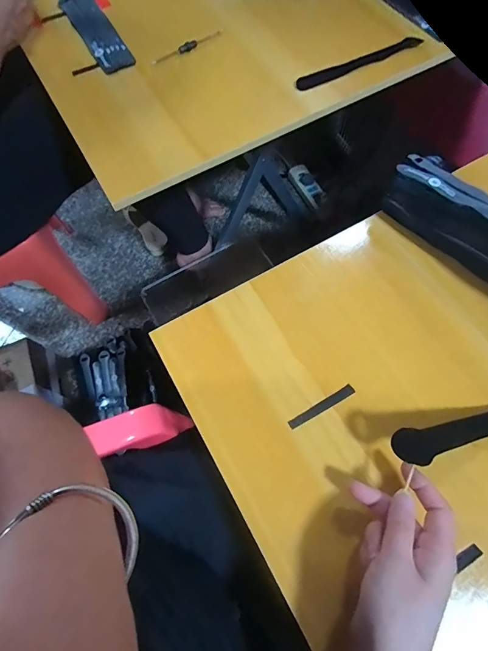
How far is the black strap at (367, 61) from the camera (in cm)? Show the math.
Edges: (295, 87), (422, 39)
Actual size: about 19.4 cm
Size in pixels = sqrt((422 - 295)^2 + (87 - 39)^2) = 136 px
Focal length: about 360 px
Depth = focal length * actual size / size in pixels = 360 * 19.4 / 136 = 51.4 cm
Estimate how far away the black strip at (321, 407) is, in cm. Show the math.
Edges: (289, 427), (353, 387)
Actual size: about 7.2 cm
Size in pixels = sqrt((353 - 289)^2 + (427 - 387)^2) = 75 px
Depth = focal length * actual size / size in pixels = 360 * 7.2 / 75 = 34.6 cm
